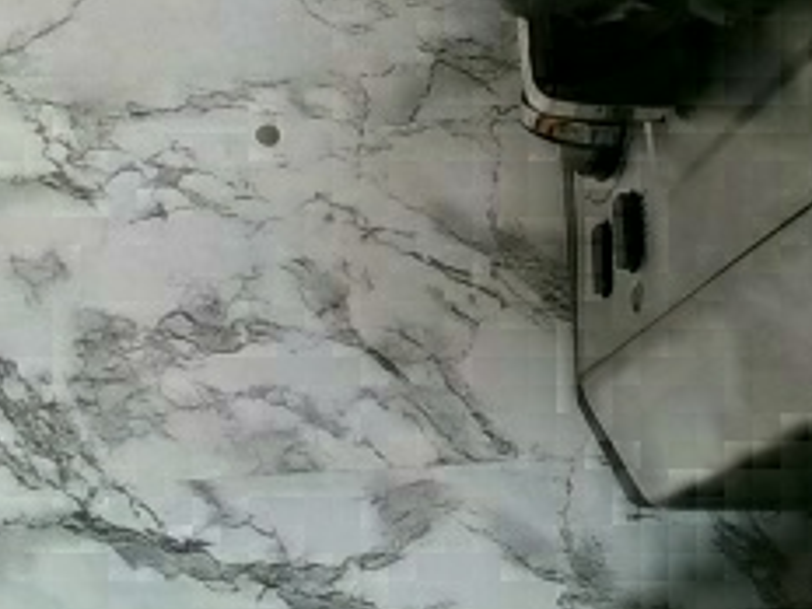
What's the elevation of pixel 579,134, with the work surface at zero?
It's 5.9cm up.
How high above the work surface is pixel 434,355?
It's 0.0cm up.
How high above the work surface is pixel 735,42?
It's 11.1cm up.
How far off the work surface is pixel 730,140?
It's 10.4cm up.
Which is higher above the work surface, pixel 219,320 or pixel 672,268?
It's pixel 672,268.
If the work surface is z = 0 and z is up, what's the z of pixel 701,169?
It's 9.3cm up.
